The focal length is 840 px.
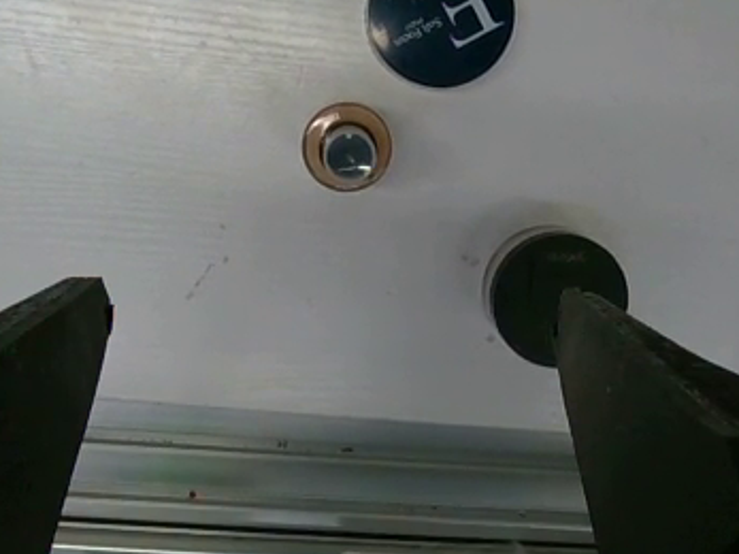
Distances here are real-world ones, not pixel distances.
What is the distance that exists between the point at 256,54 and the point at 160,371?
15.7 cm

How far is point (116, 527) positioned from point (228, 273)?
14.3 cm

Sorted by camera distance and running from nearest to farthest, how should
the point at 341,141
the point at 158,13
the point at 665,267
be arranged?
the point at 341,141
the point at 158,13
the point at 665,267

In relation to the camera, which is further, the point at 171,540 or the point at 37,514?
the point at 171,540

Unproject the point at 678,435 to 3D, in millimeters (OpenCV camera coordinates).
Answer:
(34, 18, 95)

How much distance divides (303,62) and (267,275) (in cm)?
10.1

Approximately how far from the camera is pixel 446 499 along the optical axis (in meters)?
0.44

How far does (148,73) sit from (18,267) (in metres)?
0.11

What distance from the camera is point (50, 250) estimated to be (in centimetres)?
38.8

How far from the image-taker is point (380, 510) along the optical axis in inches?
17.21

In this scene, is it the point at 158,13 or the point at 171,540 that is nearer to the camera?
the point at 158,13

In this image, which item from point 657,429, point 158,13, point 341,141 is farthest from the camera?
point 158,13

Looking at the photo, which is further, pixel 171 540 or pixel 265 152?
pixel 171 540

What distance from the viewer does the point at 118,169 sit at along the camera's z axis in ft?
1.25

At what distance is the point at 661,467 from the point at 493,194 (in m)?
0.30

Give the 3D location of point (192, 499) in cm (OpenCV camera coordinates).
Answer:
(-8.8, 11.0, 42.6)

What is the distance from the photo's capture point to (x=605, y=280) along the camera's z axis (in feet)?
1.24

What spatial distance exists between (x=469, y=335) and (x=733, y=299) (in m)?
0.13

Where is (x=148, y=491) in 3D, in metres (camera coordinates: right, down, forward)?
(-0.110, 0.106, 0.423)

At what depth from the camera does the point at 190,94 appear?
0.38m

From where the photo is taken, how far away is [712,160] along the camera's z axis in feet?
1.30

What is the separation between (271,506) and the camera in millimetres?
431

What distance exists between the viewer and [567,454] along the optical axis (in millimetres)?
430
